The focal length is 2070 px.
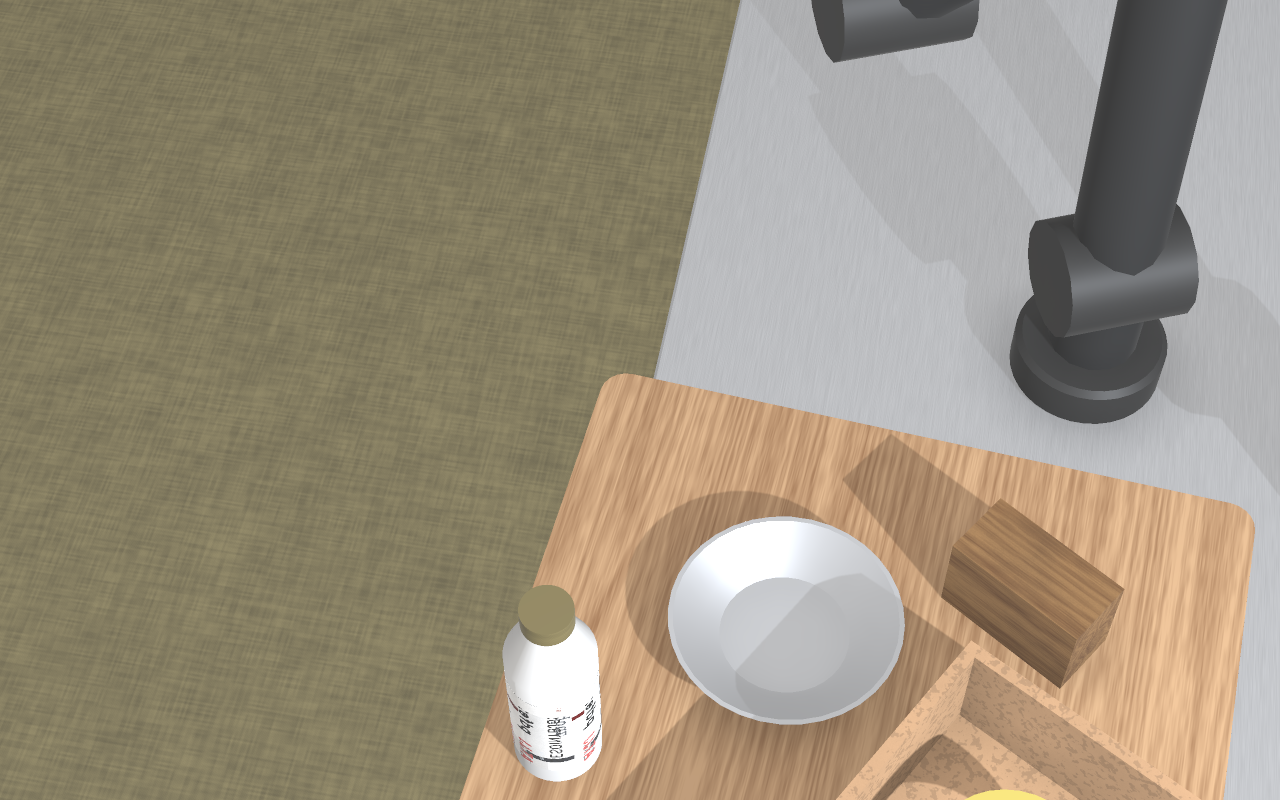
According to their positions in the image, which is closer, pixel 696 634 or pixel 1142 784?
pixel 1142 784

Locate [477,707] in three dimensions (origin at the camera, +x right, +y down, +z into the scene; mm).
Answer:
(-168, 318, 2147)

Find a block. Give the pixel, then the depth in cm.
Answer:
[1030,592], 120.8 cm

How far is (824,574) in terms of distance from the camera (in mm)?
1277

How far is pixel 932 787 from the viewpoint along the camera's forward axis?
3.940 feet

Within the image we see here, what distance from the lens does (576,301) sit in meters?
2.450

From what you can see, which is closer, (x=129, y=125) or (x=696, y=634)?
(x=696, y=634)

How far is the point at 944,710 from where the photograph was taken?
118.3 centimetres

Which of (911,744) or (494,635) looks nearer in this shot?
(911,744)

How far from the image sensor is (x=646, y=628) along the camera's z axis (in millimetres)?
1266

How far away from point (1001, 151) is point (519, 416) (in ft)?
3.202

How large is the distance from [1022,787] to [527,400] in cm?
124.0

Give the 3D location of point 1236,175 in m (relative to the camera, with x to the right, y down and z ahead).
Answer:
(0.423, -0.159, 1.472)

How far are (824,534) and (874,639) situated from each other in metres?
0.074

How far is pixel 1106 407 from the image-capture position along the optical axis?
4.366 feet

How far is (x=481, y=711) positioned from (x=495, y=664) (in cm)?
5.6

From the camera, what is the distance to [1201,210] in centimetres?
145.3

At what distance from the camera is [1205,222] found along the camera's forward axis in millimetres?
1447
